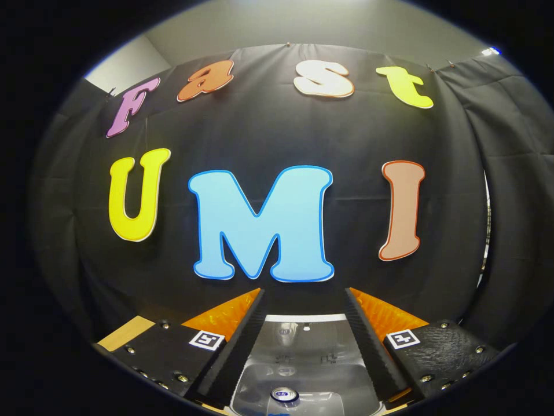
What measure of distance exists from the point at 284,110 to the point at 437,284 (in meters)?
0.750

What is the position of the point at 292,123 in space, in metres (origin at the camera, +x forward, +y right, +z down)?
(0.405, 0.031, -0.236)

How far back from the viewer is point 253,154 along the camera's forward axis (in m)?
0.407

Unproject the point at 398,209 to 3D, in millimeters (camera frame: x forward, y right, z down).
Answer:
(378, 295, 2)

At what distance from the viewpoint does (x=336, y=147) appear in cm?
39.1

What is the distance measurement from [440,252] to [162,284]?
84.7cm

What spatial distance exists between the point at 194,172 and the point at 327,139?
1.101 feet

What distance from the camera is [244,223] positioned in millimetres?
393

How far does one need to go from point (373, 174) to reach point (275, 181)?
0.756 ft

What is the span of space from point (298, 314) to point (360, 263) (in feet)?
0.724

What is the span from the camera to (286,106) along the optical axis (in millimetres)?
410

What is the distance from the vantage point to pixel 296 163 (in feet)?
1.299

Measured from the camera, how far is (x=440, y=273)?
36.5 cm

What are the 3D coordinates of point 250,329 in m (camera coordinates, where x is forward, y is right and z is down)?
(0.093, -0.021, 0.087)

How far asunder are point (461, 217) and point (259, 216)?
58.7cm

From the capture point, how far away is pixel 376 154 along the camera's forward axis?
382mm

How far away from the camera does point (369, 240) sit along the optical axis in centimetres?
38.6

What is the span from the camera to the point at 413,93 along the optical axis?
37.2 cm
